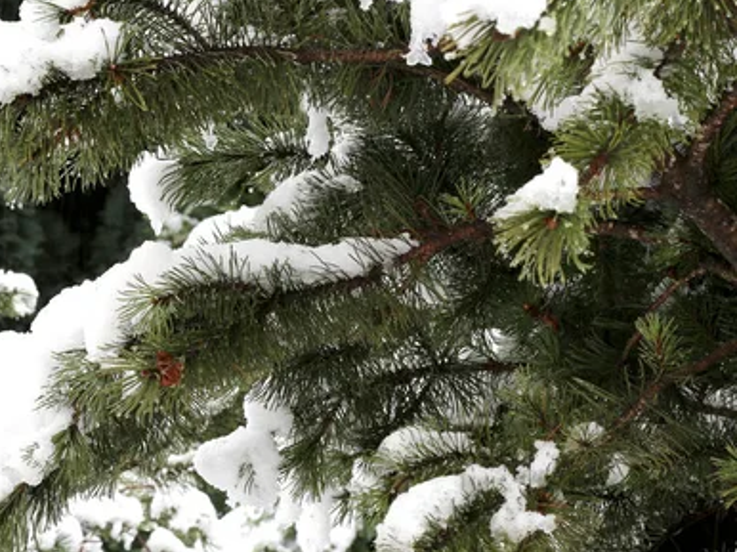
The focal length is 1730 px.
**Distance from the brown branch at <321, 56> to the spot at <319, 442>? (Unit: m)**
0.47

**Under 1 m from the camera, the brown branch at <321, 56>?**
no

**Is the spot at <319, 442> nearer the camera than the spot at <199, 318> is?**
no

**Estimate depth: the spot at <21, 509>. (Unit: m)**
1.63

**What distance separates the spot at <14, 415> from the camera? (Unit: m)**
1.70

